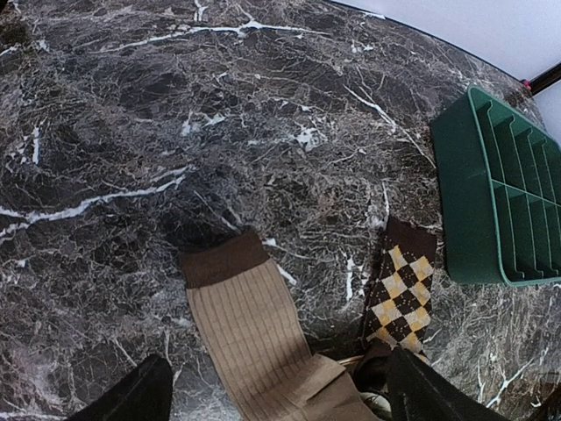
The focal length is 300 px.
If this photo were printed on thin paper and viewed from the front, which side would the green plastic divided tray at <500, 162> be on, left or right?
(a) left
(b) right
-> b
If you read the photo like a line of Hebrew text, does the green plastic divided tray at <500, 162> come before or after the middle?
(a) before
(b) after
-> a
